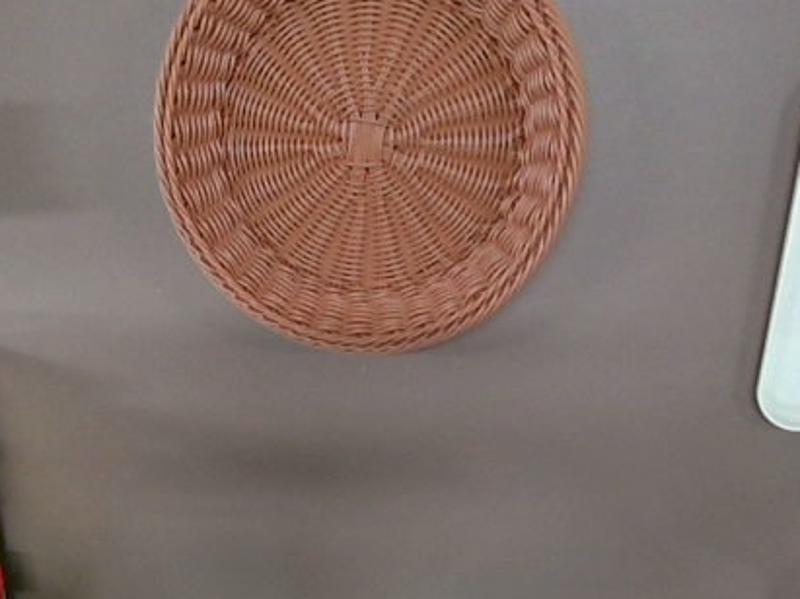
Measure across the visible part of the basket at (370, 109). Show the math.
Real span ≈ 29.0 cm
Edge pixels: (156, 142), (582, 142)
Span in the image = 582 - 156 = 426 px
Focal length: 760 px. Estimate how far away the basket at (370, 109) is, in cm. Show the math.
Depth = focal length × real span / span in the image = 760 × 29.0 / 426 = 51.7 cm
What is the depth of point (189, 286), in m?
0.61
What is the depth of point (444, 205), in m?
0.56
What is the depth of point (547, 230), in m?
0.51
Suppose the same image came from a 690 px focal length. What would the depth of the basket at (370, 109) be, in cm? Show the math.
Depth = focal length × real span / span in the image = 690 × 29.0 / 426 = 47.0 cm
